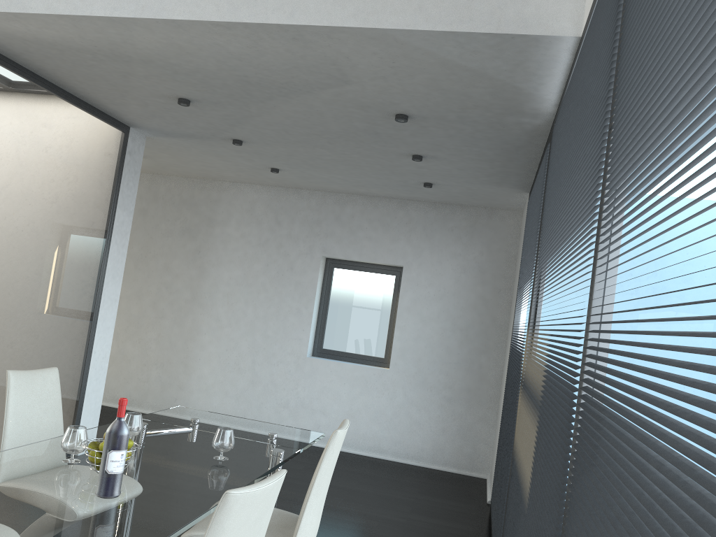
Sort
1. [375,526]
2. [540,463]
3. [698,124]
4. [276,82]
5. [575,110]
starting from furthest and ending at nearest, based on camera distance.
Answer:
[375,526] > [276,82] > [575,110] > [540,463] > [698,124]

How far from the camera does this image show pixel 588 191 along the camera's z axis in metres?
1.72

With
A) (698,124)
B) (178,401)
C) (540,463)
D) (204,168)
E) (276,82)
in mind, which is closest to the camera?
(698,124)

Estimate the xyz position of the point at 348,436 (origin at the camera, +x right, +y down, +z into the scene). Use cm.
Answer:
(-10, 176, 647)

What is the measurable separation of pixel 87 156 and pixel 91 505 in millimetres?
3331

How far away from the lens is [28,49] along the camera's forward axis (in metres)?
3.61

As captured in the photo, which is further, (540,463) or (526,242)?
(526,242)

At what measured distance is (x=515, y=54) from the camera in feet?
9.09

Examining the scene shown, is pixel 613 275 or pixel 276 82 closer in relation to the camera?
pixel 613 275

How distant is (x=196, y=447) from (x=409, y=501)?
2.65 metres

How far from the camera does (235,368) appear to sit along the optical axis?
6.79m

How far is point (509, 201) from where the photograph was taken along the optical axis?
590 cm

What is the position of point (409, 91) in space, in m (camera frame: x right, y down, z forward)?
(0.28, -0.97, 3.41)

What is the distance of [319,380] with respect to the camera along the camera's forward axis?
6589 mm

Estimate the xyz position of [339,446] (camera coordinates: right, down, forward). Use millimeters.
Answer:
(-80, 767, 2672)

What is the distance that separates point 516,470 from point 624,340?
203 centimetres

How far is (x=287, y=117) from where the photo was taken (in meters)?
4.23

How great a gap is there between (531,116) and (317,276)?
3.60m

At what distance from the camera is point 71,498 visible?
6.59 ft

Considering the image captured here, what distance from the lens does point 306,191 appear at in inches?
268

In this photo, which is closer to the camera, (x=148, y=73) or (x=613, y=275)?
(x=613, y=275)

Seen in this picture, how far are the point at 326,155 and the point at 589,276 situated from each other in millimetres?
3657

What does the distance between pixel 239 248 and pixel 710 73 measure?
6.37 meters
